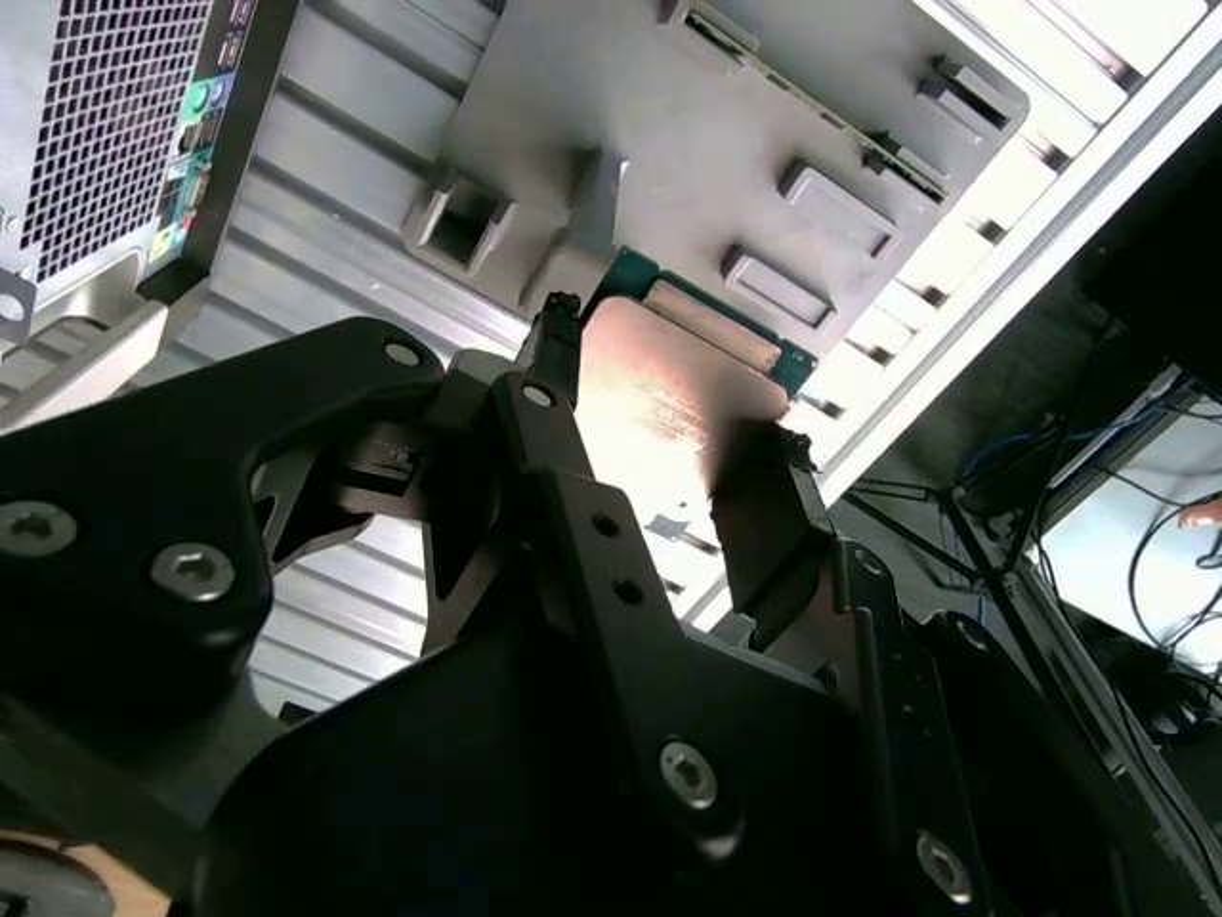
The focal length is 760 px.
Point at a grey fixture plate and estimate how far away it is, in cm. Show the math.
Position in the image: (579, 77)
Edge pixels: (459, 112), (958, 193)
Size in the image = √((958 − 459)² + (193 − 112)²) = 506 px
Physical size ≈ 22.3 cm
Distance = focal length × physical size ÷ size in the image = 760 × 22.3 ÷ 506 = 33.5 cm
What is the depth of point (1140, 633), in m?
1.497
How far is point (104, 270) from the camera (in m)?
0.296
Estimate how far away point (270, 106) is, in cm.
34.3
